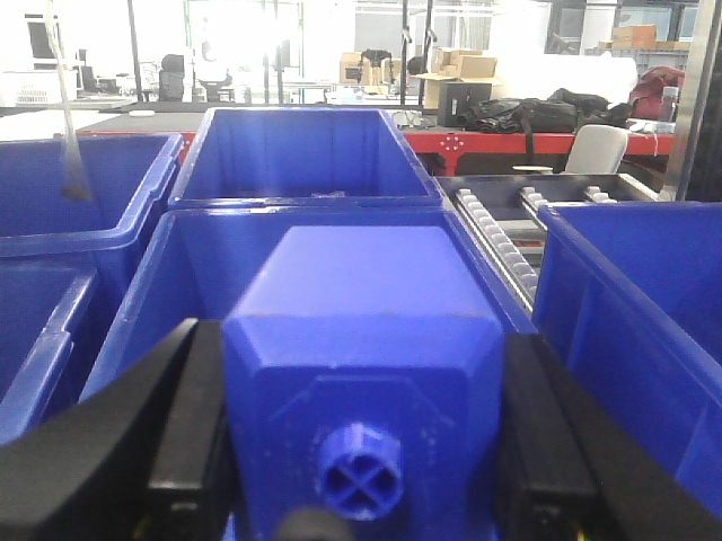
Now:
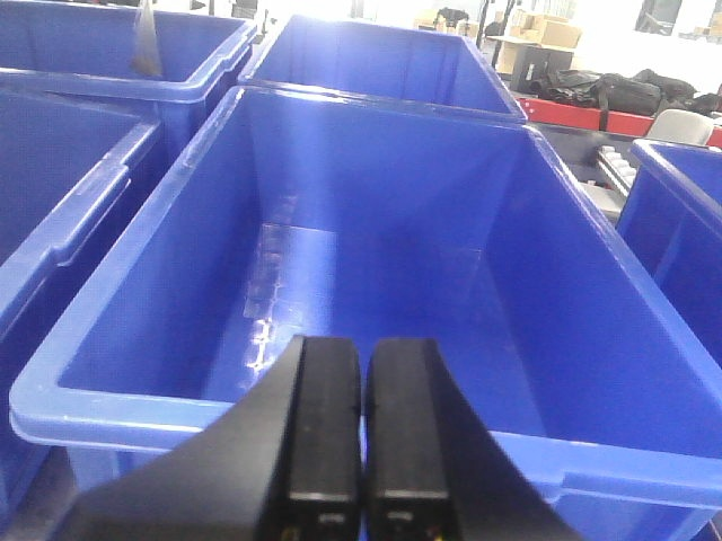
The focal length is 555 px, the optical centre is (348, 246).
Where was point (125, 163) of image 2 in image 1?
[67, 329]
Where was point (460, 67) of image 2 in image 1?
[380, 142]
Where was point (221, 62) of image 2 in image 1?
[149, 194]
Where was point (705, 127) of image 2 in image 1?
[621, 138]
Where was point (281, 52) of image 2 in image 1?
[209, 156]
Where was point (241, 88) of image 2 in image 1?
[172, 214]
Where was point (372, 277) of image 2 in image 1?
hidden
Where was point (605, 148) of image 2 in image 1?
[526, 189]
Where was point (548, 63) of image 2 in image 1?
[470, 97]
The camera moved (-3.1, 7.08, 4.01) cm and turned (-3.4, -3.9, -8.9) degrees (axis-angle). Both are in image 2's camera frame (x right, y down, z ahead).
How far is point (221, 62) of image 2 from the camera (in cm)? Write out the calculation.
Same point in image 1: (149, 194)
Lens distortion: small
Without the rotation = (149, 194) rotated by (3.4, 3.9, 8.9) degrees = (202, 135)
Parallax in y = 135 − 62 = 73 px
Pixels from centre = 135 − 246 = -111 px
Depth = (focal length × move down − pixels from centre × move ahead) ÷ parallax = (555 × 7.08 − (-111) × 4.01) ÷ 73 = (3929.4 − (-445.11)) ÷ 73 = 4374.51 ÷ 73 = 59.9 cm
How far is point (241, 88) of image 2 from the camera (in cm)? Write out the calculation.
Same point in image 1: (172, 214)
Lens distortion: small
Without the rotation = (172, 214) rotated by (3.4, 3.9, 8.9) degrees = (221, 158)
Parallax in y = 158 − 88 = 70 px
Pixels from centre = 158 − 246 = -88 px
Depth = (focal length × move down − pixels from centre × move ahead) ÷ parallax = (555 × 7.08 − (-88) × 4.01) ÷ 70 = (3929.4 − (-352.88)) ÷ 70 = 4282.28 ÷ 70 = 61.2 cm
